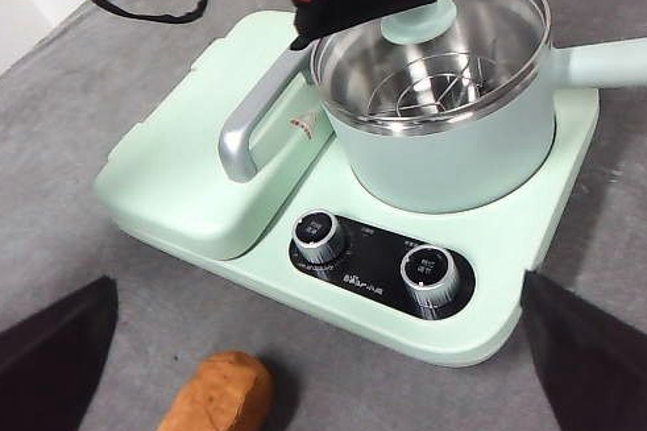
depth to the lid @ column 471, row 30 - 15.4 in
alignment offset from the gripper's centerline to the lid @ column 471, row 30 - Right: 3.9 in; up: 0.2 in
